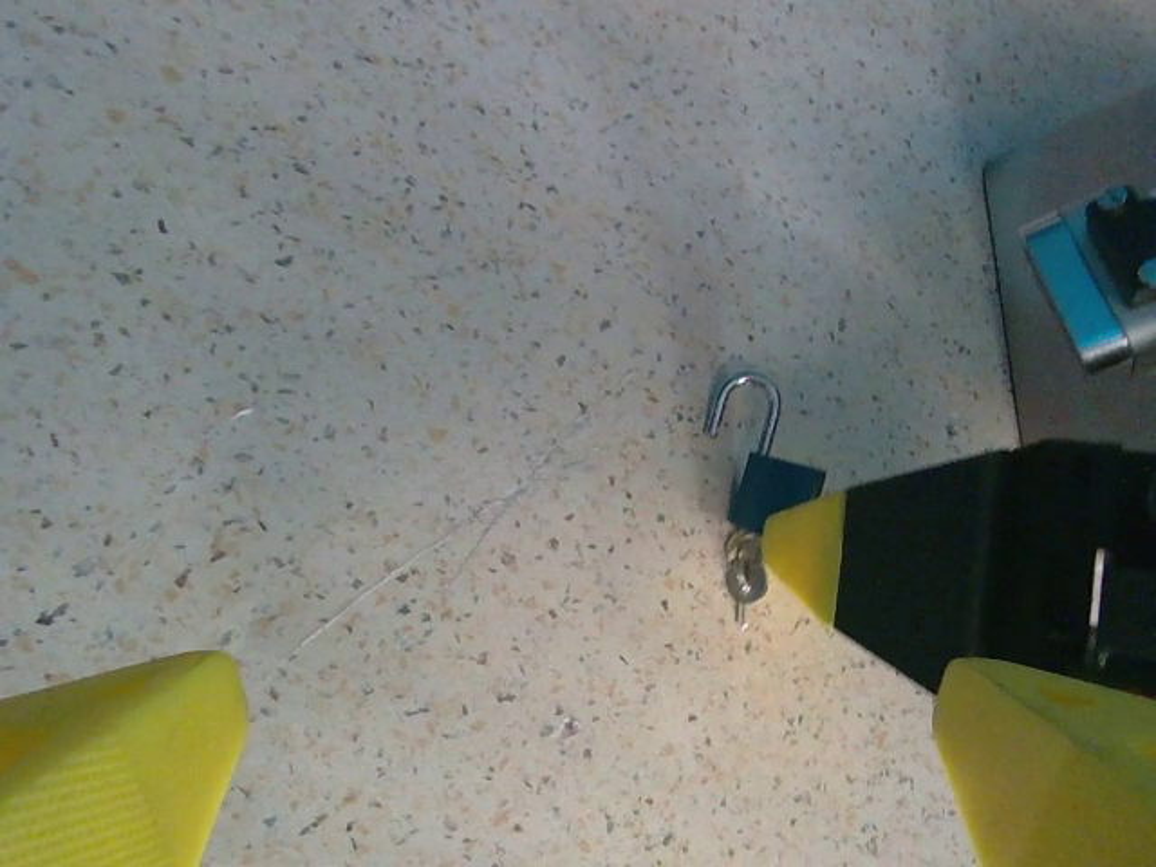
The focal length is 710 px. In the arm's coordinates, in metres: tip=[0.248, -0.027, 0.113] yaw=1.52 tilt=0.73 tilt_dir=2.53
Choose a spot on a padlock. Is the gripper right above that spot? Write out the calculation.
Padlock: at (773, 488)
Going straight down, the gripper lands at: (423, 606)
Offset right in the picture ≈ 0.105 m
Offset up in the picture ≈ 0.032 m
Picture right, in the arm's axes = (cos(yaw), sin(yaw)) = (cos(1.52), sin(1.52)) = (0.051, 0.999)
Picture up, in the arm's axes = (-sin(yaw), cos(yaw)) = (-0.999, 0.051)
Move = offset right × picture right + offset up × picture up = 0.105 × (0.051, 0.999) + 0.032 × (-0.999, 0.051) = (-0.027, 0.107) m
Goal = tip + move = (0.248, -0.027) + (-0.027, 0.107) = (0.221, 0.080) m
Length of the move = √((-0.027)² + 0.107²) = 0.110 m
Lined up (within 0.02 m)? 0.110 ≥ 0.02, so no
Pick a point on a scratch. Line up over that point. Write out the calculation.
Scratch: at (434, 551)
Going straight down, the gripper lands at: (423, 606)
Offset right in the picture ≈ 0.002 m
Offset up in the picture ≈ 0.014 m
Picture right, in the arm's axes = (cos(yaw), sin(yaw)) = (cos(1.52), sin(1.52)) = (0.051, 0.999)
Picture up, in the arm's axes = (-sin(yaw), cos(yaw)) = (-0.999, 0.051)
Move = offset right × picture right + offset up × picture up = 0.002 × (0.051, 0.999) + 0.014 × (-0.999, 0.051) = (-0.014, 0.003) m
Goal = tip + move = (0.248, -0.027) + (-0.014, 0.003) = (0.234, -0.024) m
Length of the move = √((-0.014)² + 0.003²) = 0.014 m
Lined up to begin with (within 0.02 m)? 0.014 < 0.02, so yes
